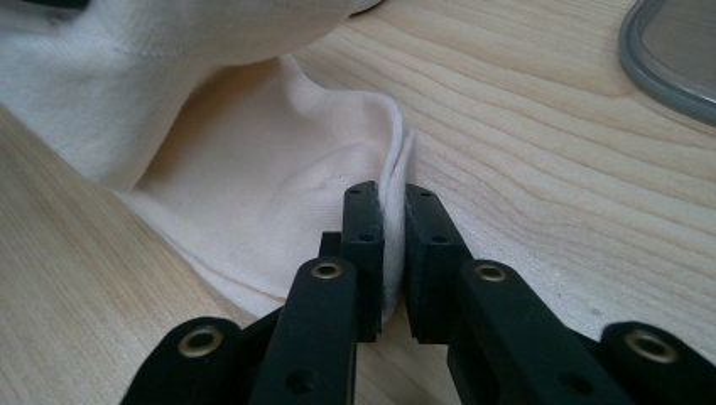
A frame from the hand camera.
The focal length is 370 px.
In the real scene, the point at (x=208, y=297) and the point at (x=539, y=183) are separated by 10.6 centimetres, point to point.
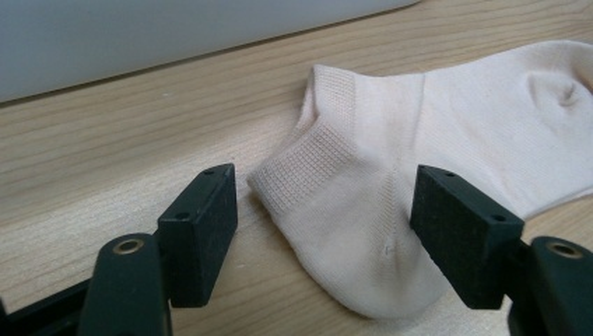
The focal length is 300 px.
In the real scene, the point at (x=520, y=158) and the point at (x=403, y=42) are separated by 8.4 centimetres, point to point.
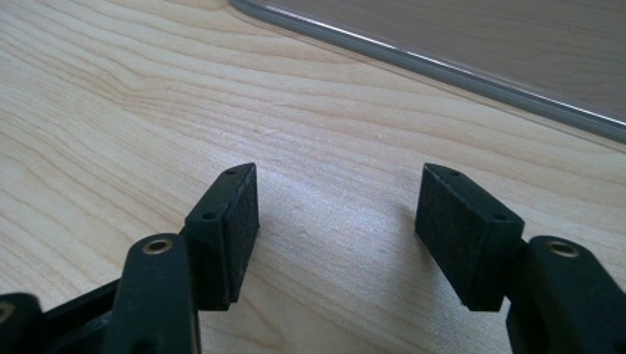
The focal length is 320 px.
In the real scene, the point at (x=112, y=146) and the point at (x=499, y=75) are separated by 16.1 centimetres, point to point.
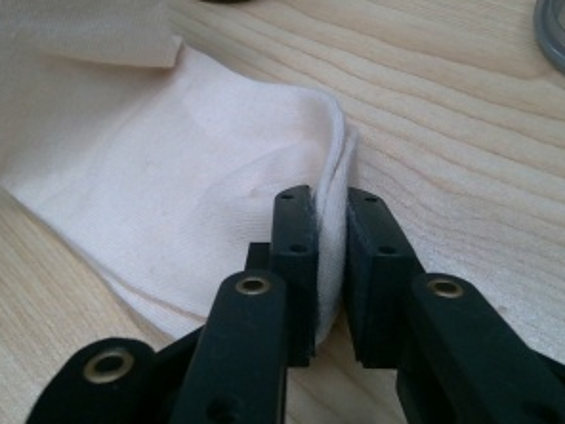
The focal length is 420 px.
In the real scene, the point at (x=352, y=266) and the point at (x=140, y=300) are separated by 5.1 centimetres, point to point.
